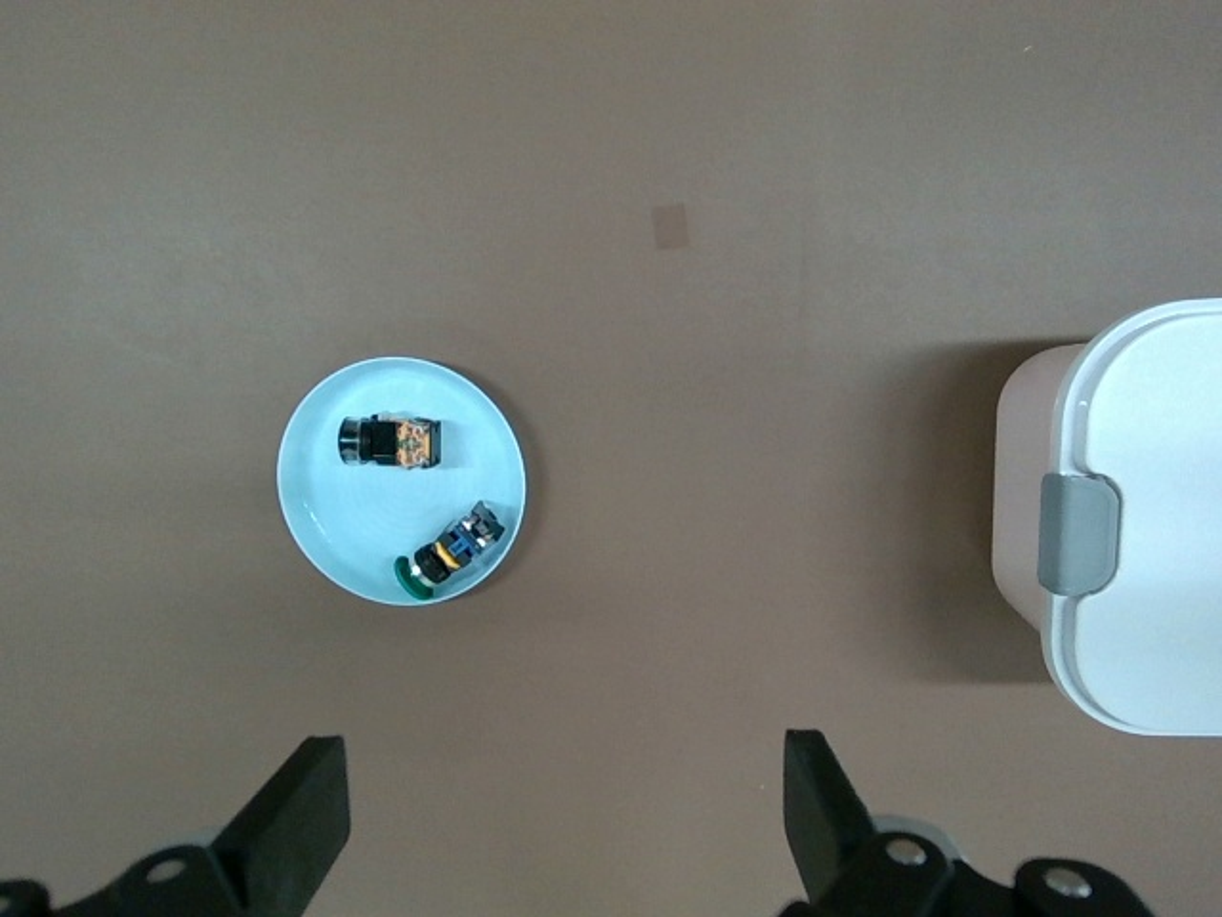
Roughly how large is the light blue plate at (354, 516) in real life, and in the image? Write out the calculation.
True size: about 18.8 cm
Edge pixels: (277, 481), (526, 481)
Size in the image = 526 - 277 = 249 px
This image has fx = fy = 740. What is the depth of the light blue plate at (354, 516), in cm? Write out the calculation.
Distance from the camera = focal length * true size / size in the image = 740 * 18.8 / 249 = 55.9 cm
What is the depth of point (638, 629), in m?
0.566
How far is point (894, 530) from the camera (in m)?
0.544
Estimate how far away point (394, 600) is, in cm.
55.3
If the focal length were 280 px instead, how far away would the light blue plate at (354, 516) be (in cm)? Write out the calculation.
Distance from the camera = focal length * true size / size in the image = 280 * 18.8 / 249 = 21.1 cm
